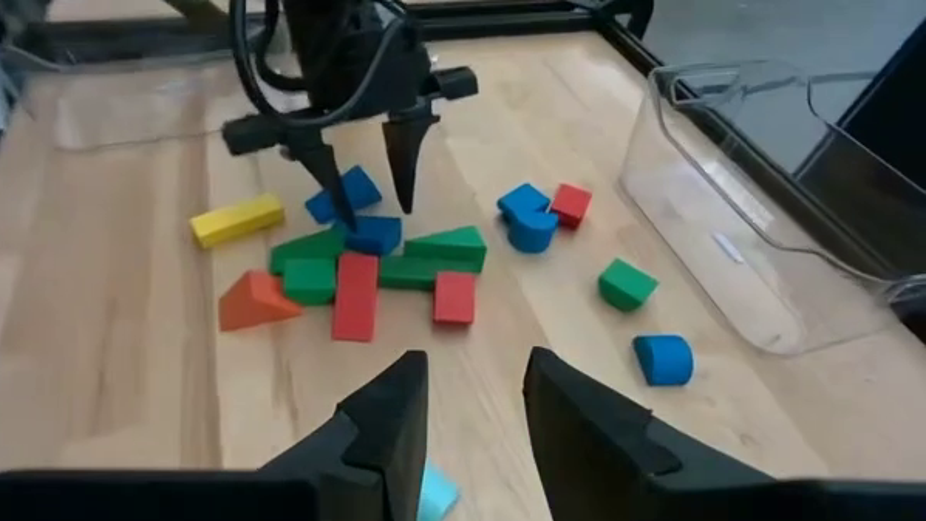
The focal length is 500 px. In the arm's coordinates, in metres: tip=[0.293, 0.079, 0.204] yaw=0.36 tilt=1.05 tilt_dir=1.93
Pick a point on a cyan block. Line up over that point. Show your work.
Cyan block: pixel (435, 498)
Going straight down, the gripper lands: below the picture
Gap right in the picture: about -0.011 m
Gap up in the picture: about 0.030 m
Picture right, in the arm's axes = (cos(yaw), sin(yaw)) = (cos(0.36), sin(0.36)) = (0.936, 0.352)
Picture up, in the arm's axes = (-sin(yaw), cos(yaw)) = (-0.352, 0.936)
Move = gap right * picture right + gap up * picture up = -0.011 * (0.936, 0.352) + 0.030 * (-0.352, 0.936) = (-0.021, 0.024) m
Target = tip + move = (0.293, 0.079) + (-0.021, 0.024) = (0.272, 0.103) m
Length of the move = sqrt((-0.021)^2 + 0.024^2) = 0.032 m
Lined up to begin with (within 0.02 m)? 0.032 >= 0.02, so no
